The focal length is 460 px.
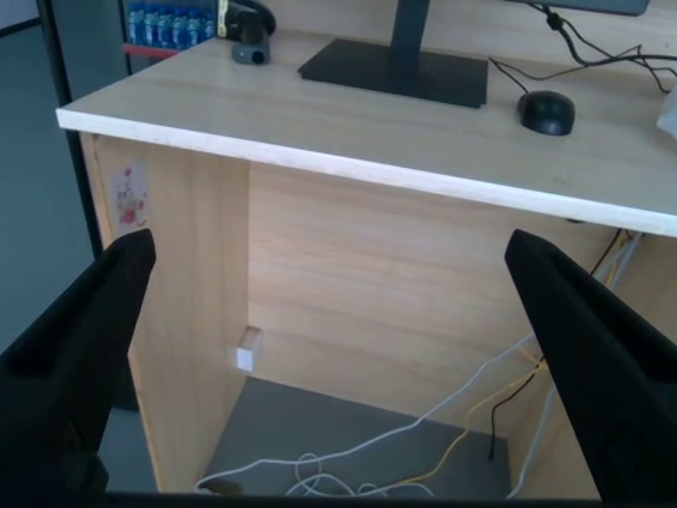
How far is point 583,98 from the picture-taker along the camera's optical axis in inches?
24.65

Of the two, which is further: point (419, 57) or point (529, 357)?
point (529, 357)

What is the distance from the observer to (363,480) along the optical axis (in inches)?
43.42

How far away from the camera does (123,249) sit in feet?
0.373

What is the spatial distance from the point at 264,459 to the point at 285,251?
51.8 centimetres

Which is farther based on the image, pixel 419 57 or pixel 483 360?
pixel 483 360

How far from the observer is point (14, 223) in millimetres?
1669

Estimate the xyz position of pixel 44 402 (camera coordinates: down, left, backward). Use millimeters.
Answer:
(24, 47, -71)

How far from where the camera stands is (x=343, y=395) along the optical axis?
1.256 metres

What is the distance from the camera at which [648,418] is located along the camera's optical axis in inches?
3.20

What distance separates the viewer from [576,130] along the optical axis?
0.514 meters

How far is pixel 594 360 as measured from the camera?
97mm

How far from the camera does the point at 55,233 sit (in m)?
1.644

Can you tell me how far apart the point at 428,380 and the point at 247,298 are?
1.607 ft

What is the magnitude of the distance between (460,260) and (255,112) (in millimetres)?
611

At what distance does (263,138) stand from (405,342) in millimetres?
796

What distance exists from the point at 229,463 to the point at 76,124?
928mm

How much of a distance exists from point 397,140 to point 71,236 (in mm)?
1590

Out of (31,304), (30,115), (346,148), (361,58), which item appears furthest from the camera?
(30,115)

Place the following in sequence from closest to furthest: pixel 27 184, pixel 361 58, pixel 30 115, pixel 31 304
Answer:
1. pixel 361 58
2. pixel 31 304
3. pixel 27 184
4. pixel 30 115

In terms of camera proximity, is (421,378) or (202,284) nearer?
(202,284)

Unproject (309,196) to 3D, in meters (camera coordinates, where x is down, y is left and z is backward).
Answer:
(-0.109, 0.056, -0.910)

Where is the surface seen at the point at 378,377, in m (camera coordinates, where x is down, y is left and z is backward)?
(0.318, -0.103, -1.188)
